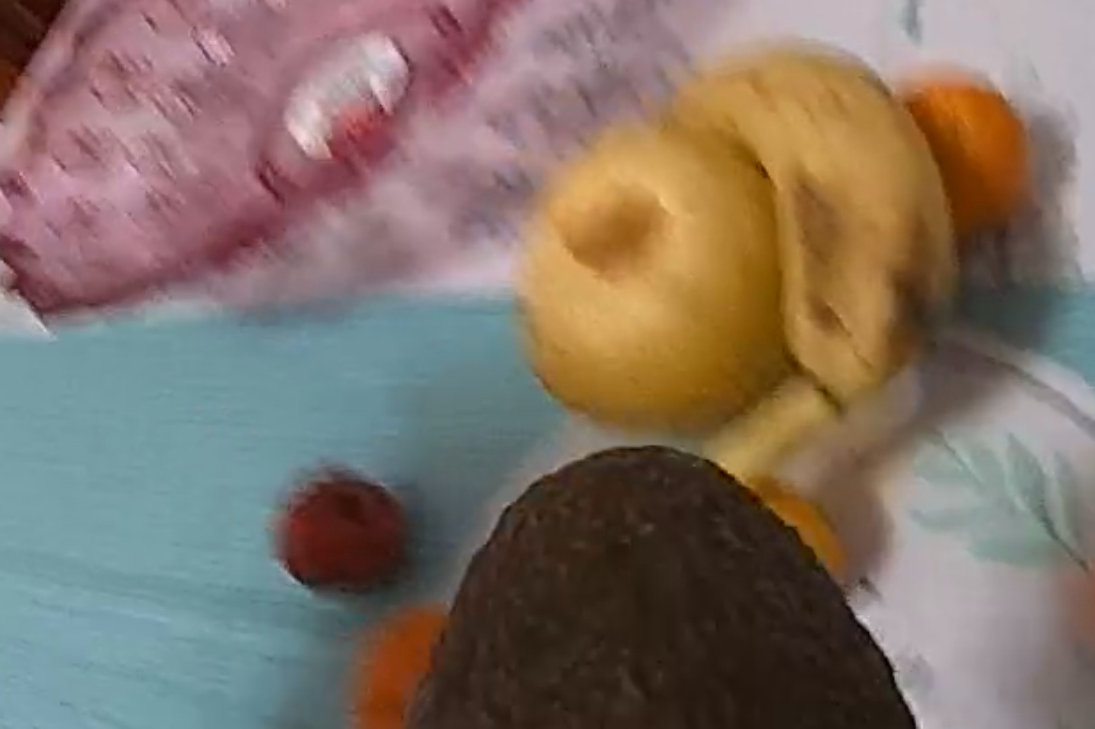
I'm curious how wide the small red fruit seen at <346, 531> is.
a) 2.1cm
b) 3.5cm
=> b
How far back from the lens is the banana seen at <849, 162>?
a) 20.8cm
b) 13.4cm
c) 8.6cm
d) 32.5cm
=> a
